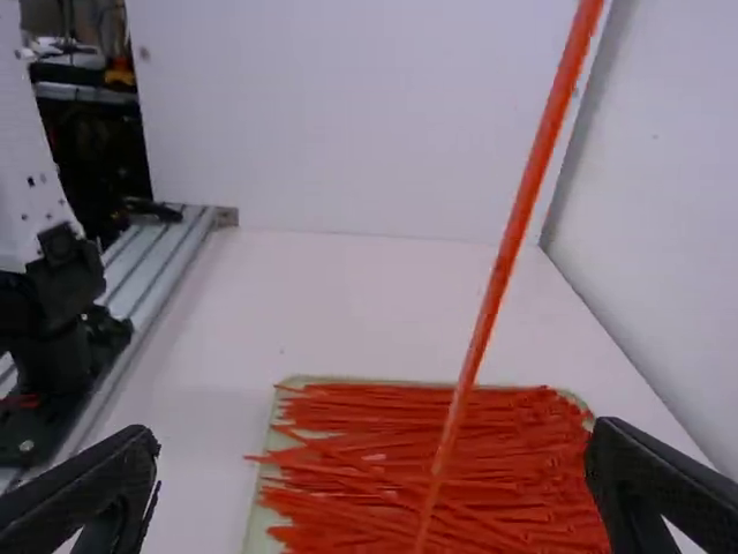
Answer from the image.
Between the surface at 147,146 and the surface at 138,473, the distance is 0.85 meters.
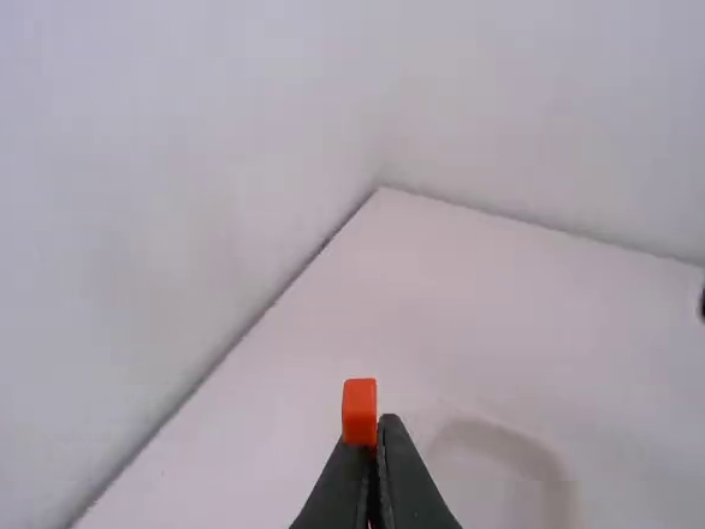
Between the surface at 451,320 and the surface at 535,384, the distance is 0.14 meters.
